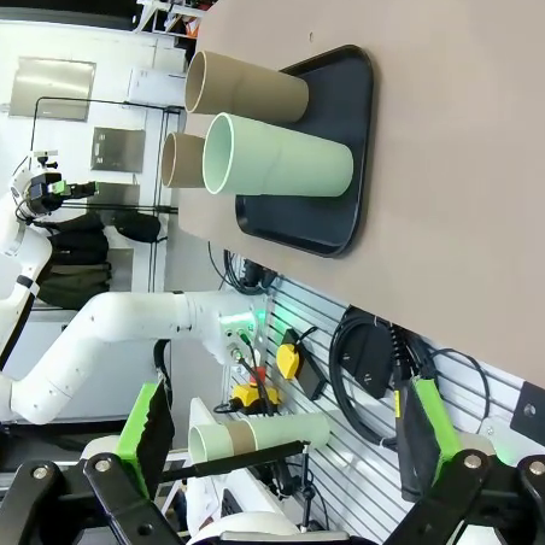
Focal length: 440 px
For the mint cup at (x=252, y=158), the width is 0.074 m.
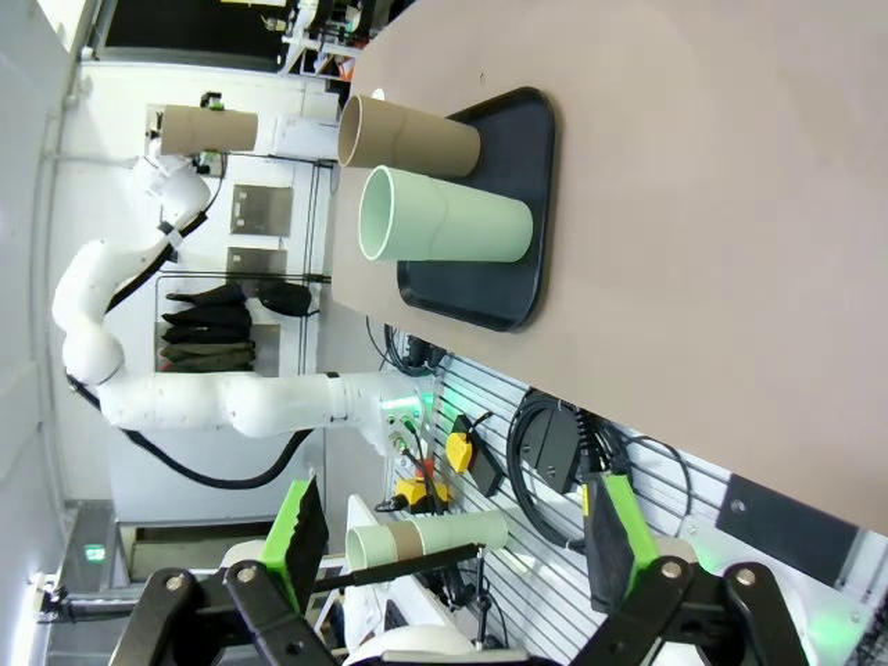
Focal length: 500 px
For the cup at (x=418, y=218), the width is 0.073 m.
